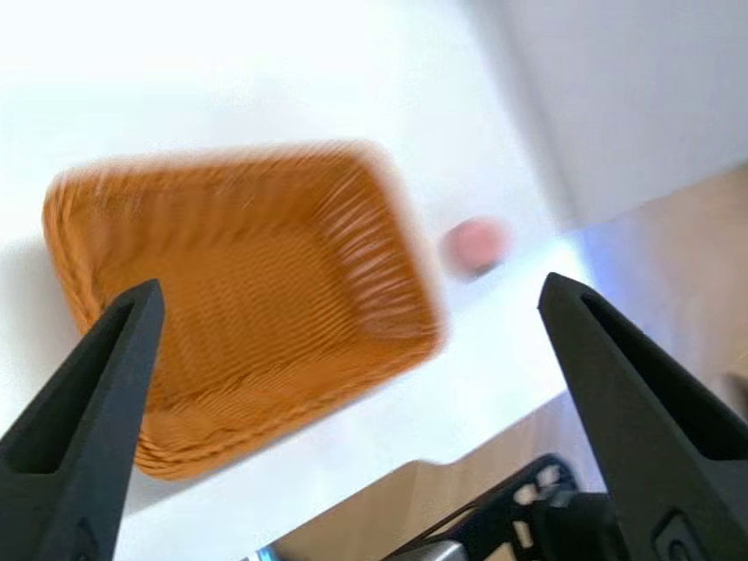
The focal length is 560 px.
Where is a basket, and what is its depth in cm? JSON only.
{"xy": [261, 231], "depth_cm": 51.1}
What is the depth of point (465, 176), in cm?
74.9
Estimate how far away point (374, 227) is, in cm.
52.0
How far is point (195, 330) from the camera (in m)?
0.46
